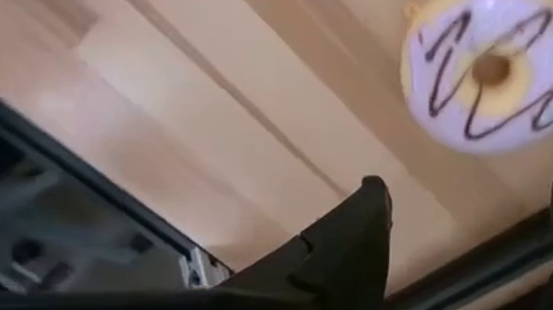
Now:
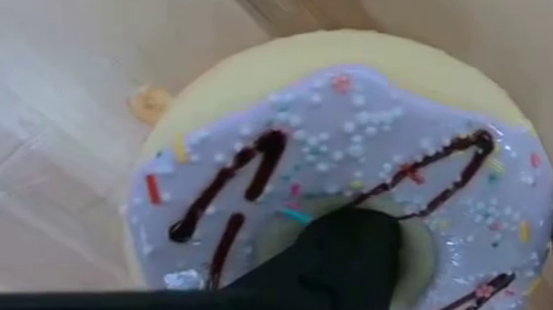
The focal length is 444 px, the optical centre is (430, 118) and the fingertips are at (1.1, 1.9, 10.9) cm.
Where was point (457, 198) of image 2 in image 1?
[539, 40]
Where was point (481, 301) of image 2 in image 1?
out of view
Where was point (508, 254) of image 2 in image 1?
out of view
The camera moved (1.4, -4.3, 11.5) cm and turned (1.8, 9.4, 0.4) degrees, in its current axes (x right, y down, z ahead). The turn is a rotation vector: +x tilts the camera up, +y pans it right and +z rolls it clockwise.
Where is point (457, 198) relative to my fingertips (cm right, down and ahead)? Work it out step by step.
Same point in image 1: (539, 40)
Lens distortion: small
Corrected for the turn = (539, 40) rotated by (-1.8, -9.4, -0.4) degrees = (463, 56)
Shift in y = 56 - 198 = -142 px
Pixels from centre = 56 - 118 = -62 px
Depth = (focal length × move down - pixels from centre × move ahead) / shift = (444 × (-4.3) - (-62) × 11.5) / (-142) = (-1909.2 - (-713)) / (-142) = -1196.2 / (-142) = 8.4 cm
Right of the camera = (x - centre x) × depth / focal length = (457 - 430) × 8.4 / 444 = 0.5 cm
Down from the camera = (y - centre y) × depth / focal length = (198 - 118) × 8.4 / 444 = 1.5 cm
Offset = (right, down, depth) - fingertips = (0.5, 1.5, 8.4) - (1.1, 1.9, 10.9) = (-0.6, -0.4, -2.5) cm
Would the fingertips close on that exact spot? maybe
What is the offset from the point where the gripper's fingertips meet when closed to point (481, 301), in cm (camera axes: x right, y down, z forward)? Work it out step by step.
Same point in image 1: out of view, so can't triangulate
Depth ≈ 9.4 cm
Right of the camera = (x - centre x) × depth / focal length = (481 - 430) × 9.4 / 444 = 1.1 cm
Down from the camera = (y - centre y) × depth / focal length = (301 - 118) × 9.4 / 444 = 3.9 cm
Offset = (right, down, depth) - fingertips = (1.1, 3.9, 9.4) - (1.1, 1.9, 10.9) = (0.0, 2.0, -1.5) cm
Would the fingertips close on that exact spot? maybe
